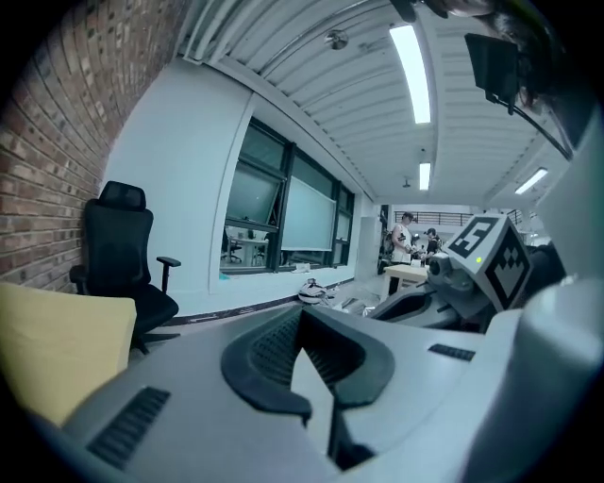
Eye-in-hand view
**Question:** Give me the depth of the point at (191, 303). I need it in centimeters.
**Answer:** 106.9cm.

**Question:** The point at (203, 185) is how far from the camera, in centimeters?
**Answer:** 110.0cm.

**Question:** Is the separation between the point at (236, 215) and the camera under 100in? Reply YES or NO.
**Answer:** YES.

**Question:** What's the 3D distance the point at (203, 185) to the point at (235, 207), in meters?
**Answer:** 0.659m.

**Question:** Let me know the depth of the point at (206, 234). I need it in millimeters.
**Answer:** 1170mm.

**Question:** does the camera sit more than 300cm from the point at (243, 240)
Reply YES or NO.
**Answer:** NO.

